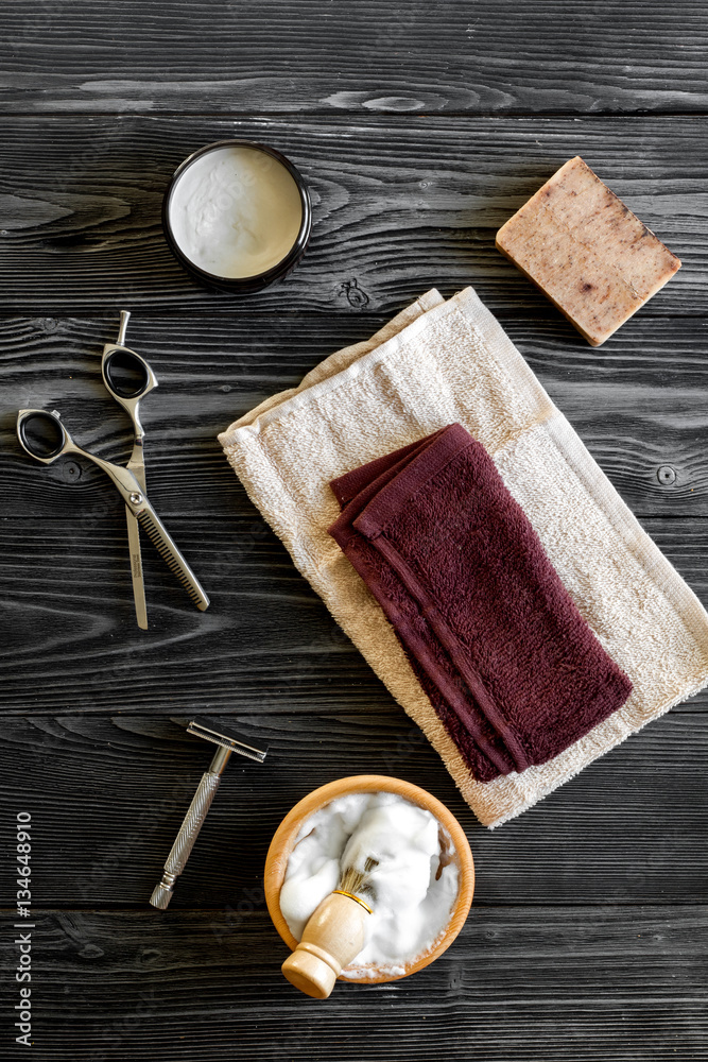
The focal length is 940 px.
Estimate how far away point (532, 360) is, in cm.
55.0
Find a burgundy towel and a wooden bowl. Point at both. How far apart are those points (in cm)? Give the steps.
Burgundy towel: at (476, 602), depth: about 50.2 cm
Wooden bowl: at (359, 787), depth: about 48.5 cm
Difference across the image: about 11.3 cm
Depth difference = 50.2 - 48.5 = 1.7 cm
Total distance = sqrt(difference across the image^2 + depth difference^2) = sqrt(11.3^2 + 1.7^2) = 11.4 cm
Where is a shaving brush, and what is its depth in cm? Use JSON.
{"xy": [332, 935], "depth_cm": 45.3}
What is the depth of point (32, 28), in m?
0.547
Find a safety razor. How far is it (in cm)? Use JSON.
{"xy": [199, 806], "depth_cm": 52.5}
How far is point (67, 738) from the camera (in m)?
0.545
